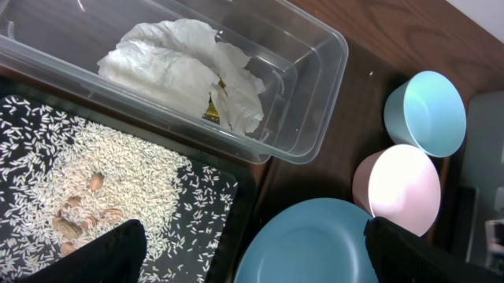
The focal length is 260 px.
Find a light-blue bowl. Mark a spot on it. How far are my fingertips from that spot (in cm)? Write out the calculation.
Where the fingertips would meet: at (251, 232), depth ~ 9.5 cm
Light-blue bowl: at (424, 113), depth ~ 39.1 cm
Ahead = object depth - fingertip depth = 39.1 - 9.5 = 29.6 cm
Right of the fingertips ~ 26.4 cm
Down from the fingertips ~ -7.8 cm
Distance = sqrt(ahead**2 + right**2 + down**2) = sqrt(29.6**2 + 26.4**2 + (-7.8)**2) = 40.4 cm
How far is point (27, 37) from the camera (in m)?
0.250
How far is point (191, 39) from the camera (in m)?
0.270
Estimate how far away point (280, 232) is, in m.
0.298
